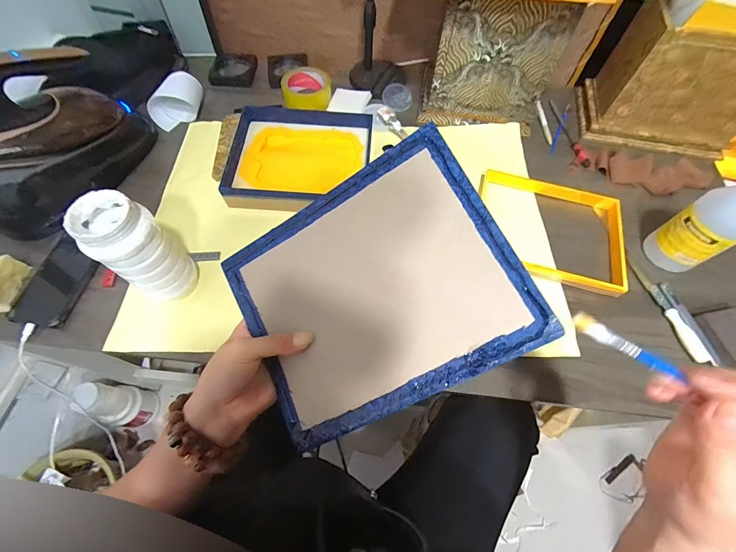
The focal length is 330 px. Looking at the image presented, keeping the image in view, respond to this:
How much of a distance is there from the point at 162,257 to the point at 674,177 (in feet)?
2.817

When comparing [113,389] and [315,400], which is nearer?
[315,400]

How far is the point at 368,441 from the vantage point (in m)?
1.061

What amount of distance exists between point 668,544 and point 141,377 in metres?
1.217

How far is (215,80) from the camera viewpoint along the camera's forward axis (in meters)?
0.674

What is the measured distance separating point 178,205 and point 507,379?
0.580m

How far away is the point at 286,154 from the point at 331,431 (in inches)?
19.22

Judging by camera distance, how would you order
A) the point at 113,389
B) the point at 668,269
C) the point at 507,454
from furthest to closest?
1. the point at 113,389
2. the point at 668,269
3. the point at 507,454

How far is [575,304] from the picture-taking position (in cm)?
50.6

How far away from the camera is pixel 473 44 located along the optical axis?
1.793 ft

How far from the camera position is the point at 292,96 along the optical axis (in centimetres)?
66.5

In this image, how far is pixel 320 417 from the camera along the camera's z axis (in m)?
0.307

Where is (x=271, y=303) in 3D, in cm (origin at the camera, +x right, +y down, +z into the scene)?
(-9.7, 2.8, 33.5)

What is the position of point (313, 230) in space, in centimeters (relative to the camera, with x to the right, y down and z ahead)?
(-5.2, -4.3, 32.0)

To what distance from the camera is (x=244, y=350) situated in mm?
303

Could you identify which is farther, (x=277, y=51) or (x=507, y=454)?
(x=277, y=51)

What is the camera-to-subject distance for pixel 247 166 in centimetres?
58.2

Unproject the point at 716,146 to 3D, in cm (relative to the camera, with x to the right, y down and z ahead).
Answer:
(65.3, -24.2, 62.4)

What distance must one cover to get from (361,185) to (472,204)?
10.1 cm

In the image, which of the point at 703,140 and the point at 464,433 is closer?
the point at 464,433

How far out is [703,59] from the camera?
0.520 meters

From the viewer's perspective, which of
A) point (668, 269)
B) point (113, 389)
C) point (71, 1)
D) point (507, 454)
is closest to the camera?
point (507, 454)

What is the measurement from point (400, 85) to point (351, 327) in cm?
60.1
